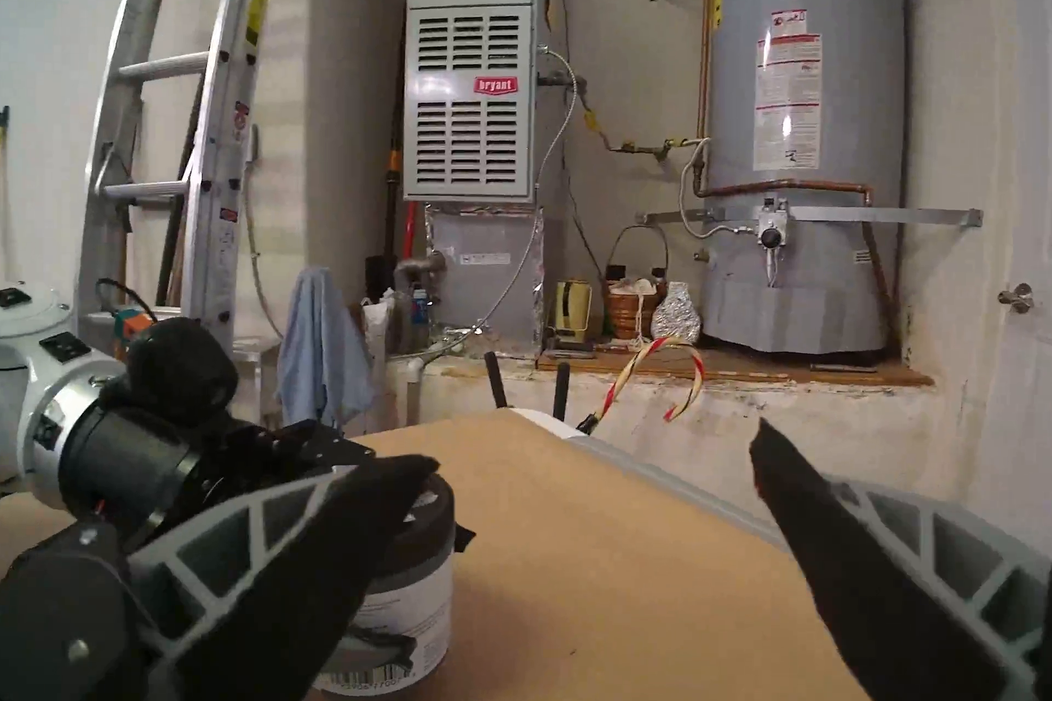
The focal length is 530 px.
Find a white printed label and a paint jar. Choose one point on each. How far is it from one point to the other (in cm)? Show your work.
White printed label: at (788, 59), depth ≈ 144.4 cm
Paint jar: at (394, 644), depth ≈ 18.2 cm
Offset across the image ≈ 107.5 cm
Depth offset = 144.4 - 18.2 = 126.2 cm
Total distance = sqrt(offset across the image^2 + depth offset^2) = sqrt(107.5^2 + 126.2^2) = 165.8 cm
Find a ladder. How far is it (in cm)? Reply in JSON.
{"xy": [208, 188], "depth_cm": 107.8}
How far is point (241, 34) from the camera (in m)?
1.113
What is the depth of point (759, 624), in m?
0.273
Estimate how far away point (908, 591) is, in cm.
6.5
